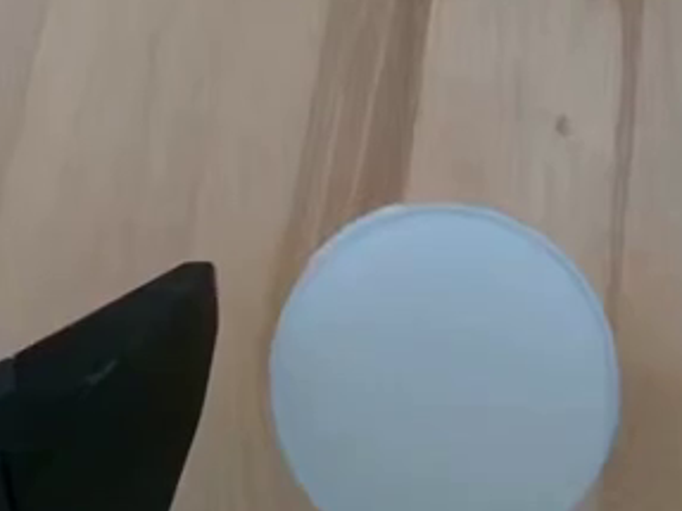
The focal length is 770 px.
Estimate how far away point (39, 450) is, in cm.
6.2
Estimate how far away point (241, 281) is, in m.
0.169
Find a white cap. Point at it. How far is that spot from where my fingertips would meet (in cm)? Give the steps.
Where the fingertips would meet: at (452, 290), depth ~ 10.9 cm
White cap: at (443, 381), depth ~ 9.6 cm
Ahead = object depth - fingertip depth = 9.6 - 10.9 = -1.3 cm
Right of the fingertips ~ -0.2 cm
Down from the fingertips ~ 0.9 cm
Distance = sqrt(ahead**2 + right**2 + down**2) = sqrt((-1.3)**2 + (-0.2)**2 + 0.9**2) = 1.6 cm
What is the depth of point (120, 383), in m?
0.076
